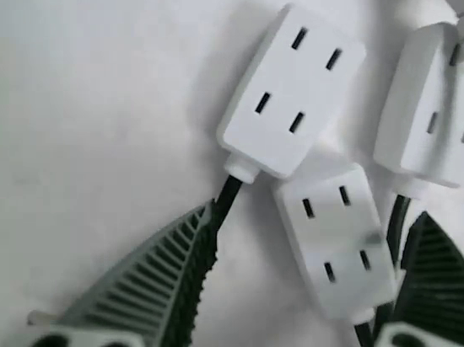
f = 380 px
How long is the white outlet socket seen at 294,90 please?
About 5.2cm.
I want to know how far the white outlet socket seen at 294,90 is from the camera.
About 11.3cm.
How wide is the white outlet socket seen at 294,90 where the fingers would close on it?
About 2.9cm.
